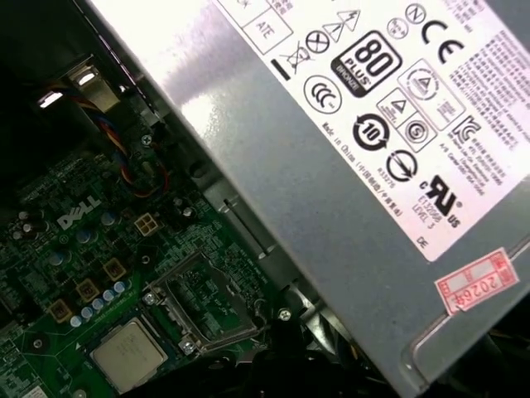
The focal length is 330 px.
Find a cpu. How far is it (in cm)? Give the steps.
Location: (128, 356)
Edge pixels: (105, 375), (152, 337)
Size in pixels = sqrt((152 - 105)^2 + (375 - 337)^2) = 60 px
Actual size: about 3.4 cm
Distance from the camera = focal length * actual size / size in pixels = 330 * 3.4 / 60 = 18.7 cm
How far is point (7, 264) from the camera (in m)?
0.186
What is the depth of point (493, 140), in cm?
6.1
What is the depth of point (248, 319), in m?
0.193
